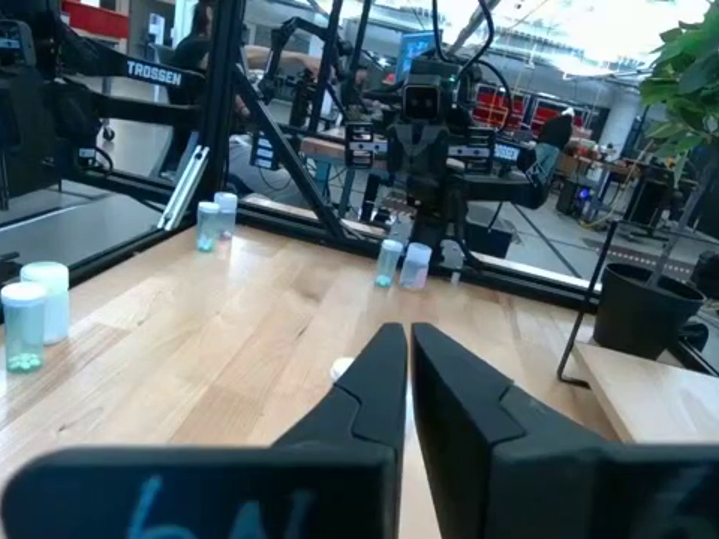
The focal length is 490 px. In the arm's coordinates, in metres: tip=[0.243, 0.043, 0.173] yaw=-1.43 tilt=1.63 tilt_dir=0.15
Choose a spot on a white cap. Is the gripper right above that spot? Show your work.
White cap: pixel (48, 274)
Where the gripper would land: below the picture
Offset right in the picture: about -0.238 m
Offset up in the picture: about 0.257 m
Picture right, in the arm's axes = (cos(yaw), sin(yaw)) = (cos(-1.43), sin(-1.43)) = (0.140, -0.990)
Picture up, in the arm's axes = (-sin(yaw), cos(yaw)) = (0.990, 0.140)
Move = offset right * picture right + offset up * picture up = -0.238 * (0.140, -0.990) + 0.257 * (0.990, 0.140) = (0.221, 0.272) m
New position = tip + move = (0.243, 0.043) + (0.221, 0.272) = (0.464, 0.315) m
Length of the move = sqrt(0.221^2 + 0.272^2) = 0.350 m
Lined up (within 0.02 m)? 0.350 >= 0.02, so no
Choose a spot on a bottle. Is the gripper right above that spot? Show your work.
Bottle: pixel (23, 294)
Where the gripper would land: below the picture
Offset right in the picture: about -0.232 m
Offset up in the picture: about 0.218 m
Picture right, in the arm's axes = (cos(yaw), sin(yaw)) = (cos(-1.43), sin(-1.43)) = (0.140, -0.990)
Picture up, in the arm's axes = (-sin(yaw), cos(yaw)) = (0.990, 0.140)
Move = offset right * picture right + offset up * picture up = -0.232 * (0.140, -0.990) + 0.218 * (0.990, 0.140) = (0.183, 0.260) m
New position = tip + move = (0.243, 0.043) + (0.183, 0.260) = (0.426, 0.303) m
Length of the move = sqrt(0.183^2 + 0.260^2) = 0.318 m
Lined up (within 0.02 m)? 0.318 >= 0.02, so no
